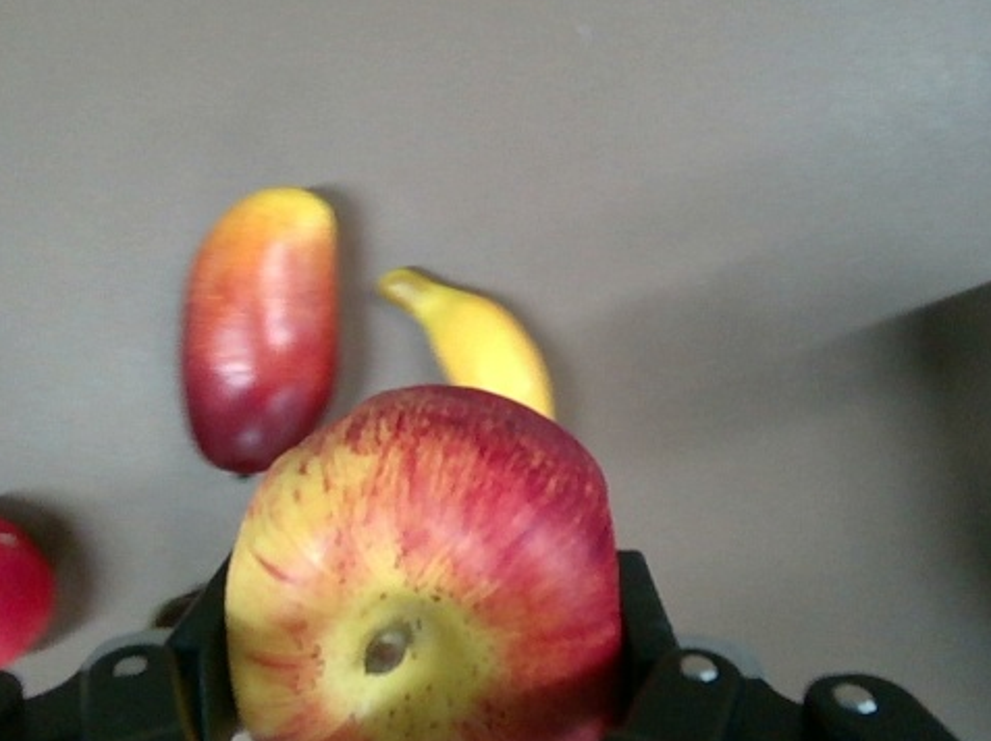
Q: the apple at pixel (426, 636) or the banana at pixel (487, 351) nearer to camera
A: the apple
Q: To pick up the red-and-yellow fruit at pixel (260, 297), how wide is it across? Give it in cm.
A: 6.1 centimetres
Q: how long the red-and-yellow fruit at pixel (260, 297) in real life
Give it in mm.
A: 114 millimetres
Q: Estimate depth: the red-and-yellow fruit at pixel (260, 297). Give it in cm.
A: 31.7 centimetres
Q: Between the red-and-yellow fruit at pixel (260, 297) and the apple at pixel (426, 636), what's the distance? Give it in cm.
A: 21.9 centimetres
